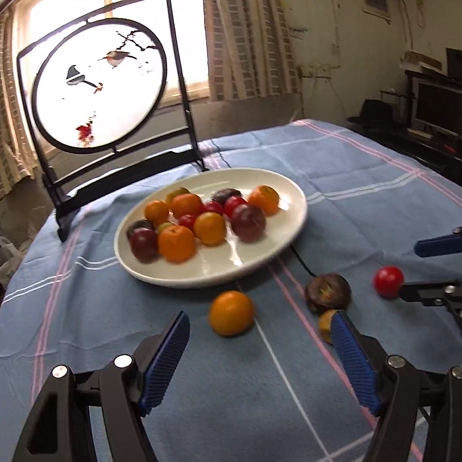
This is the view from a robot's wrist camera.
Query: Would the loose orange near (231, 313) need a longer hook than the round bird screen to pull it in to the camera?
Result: No
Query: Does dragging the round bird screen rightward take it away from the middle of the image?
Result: No
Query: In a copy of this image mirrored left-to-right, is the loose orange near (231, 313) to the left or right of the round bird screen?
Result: Left
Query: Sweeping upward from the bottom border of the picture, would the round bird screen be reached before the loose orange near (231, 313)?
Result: No
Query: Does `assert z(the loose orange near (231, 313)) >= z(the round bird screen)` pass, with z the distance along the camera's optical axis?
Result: No
